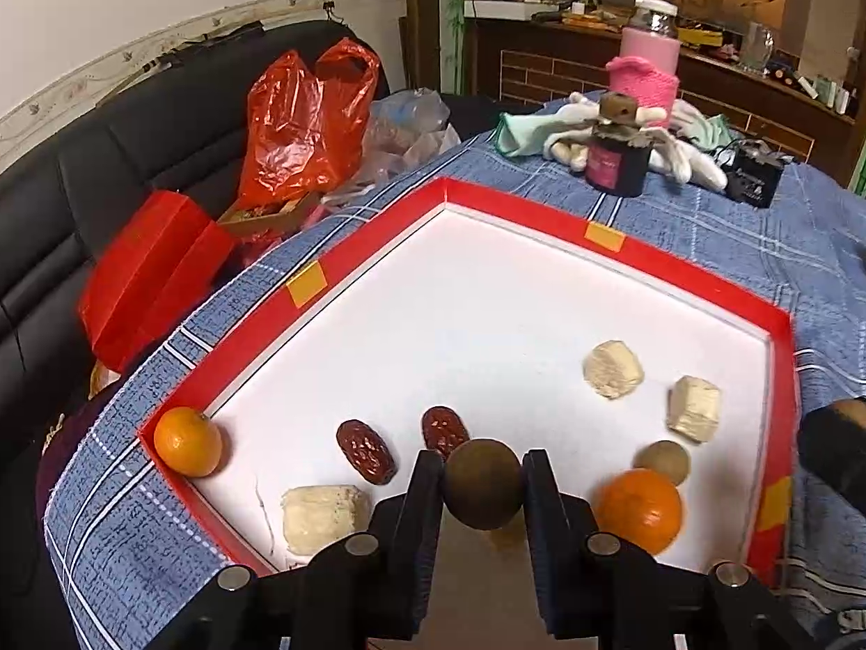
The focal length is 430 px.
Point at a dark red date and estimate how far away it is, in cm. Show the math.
Position in the image: (364, 449)
Edges: (344, 421), (388, 481)
Span in pixels = √((388 - 344)² + (481 - 421)²) = 74 px
Real span ≈ 3.0 cm
Depth = focal length × real span / span in pixels = 430 × 3.0 / 74 = 17.4 cm
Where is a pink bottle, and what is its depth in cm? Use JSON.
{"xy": [650, 43], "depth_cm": 34.6}
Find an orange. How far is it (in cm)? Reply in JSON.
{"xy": [639, 505], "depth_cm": 13.5}
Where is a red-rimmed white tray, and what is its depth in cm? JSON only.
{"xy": [473, 301], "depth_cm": 24.6}
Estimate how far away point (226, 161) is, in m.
0.862
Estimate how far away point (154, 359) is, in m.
0.198
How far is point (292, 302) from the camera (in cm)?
21.7
